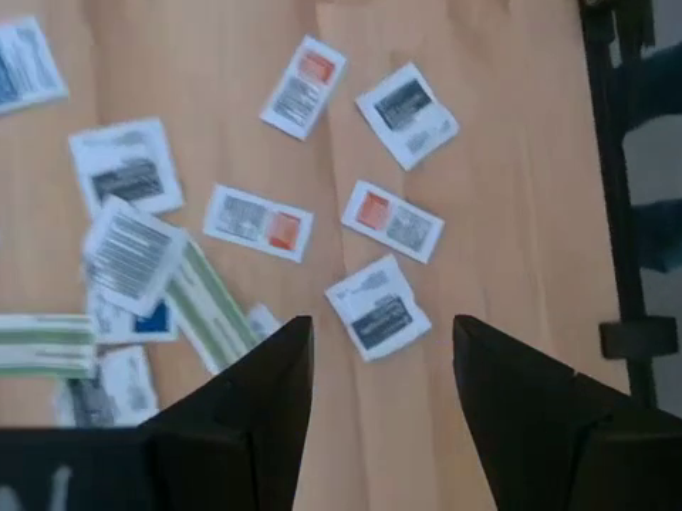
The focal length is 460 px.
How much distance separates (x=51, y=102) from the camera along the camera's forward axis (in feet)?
0.879

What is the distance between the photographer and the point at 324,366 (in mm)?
284

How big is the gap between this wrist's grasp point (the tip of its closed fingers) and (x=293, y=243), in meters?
0.183

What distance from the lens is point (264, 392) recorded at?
0.068 metres

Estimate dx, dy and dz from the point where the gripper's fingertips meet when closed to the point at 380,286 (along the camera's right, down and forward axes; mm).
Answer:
(14, -1, 182)

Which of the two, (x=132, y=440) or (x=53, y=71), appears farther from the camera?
(x=53, y=71)

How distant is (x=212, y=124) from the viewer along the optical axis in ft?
0.928

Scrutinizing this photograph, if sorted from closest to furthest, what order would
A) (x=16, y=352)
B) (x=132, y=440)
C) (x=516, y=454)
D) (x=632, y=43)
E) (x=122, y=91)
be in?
(x=132, y=440), (x=516, y=454), (x=16, y=352), (x=122, y=91), (x=632, y=43)

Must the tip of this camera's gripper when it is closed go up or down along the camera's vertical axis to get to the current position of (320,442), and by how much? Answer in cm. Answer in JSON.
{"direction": "down", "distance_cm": 9.5}

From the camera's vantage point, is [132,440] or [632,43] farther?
[632,43]

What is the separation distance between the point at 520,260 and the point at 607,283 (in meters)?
0.069

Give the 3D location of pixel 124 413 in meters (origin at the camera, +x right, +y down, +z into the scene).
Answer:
(-0.124, 0.091, 0.262)

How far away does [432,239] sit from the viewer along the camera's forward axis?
0.301m

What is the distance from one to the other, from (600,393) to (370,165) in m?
0.245

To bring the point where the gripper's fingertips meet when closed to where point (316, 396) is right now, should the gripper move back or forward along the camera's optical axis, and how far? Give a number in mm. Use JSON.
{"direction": "forward", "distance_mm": 173}

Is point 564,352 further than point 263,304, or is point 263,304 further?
point 564,352

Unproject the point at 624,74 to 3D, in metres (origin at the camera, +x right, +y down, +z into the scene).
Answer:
(0.200, -0.128, 0.321)

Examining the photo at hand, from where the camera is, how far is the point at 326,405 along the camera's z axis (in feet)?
0.928

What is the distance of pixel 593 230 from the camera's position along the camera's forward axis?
1.059ft

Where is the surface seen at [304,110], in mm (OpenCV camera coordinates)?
(-23, -92, 293)

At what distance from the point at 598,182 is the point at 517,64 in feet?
0.334

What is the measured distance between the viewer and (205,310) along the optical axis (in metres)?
0.273

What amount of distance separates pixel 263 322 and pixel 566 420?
0.232 m

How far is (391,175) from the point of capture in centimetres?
30.0

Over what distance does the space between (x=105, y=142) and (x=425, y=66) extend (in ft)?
0.683

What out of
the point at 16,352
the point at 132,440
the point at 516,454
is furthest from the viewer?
the point at 16,352

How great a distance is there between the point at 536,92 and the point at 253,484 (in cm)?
33.4
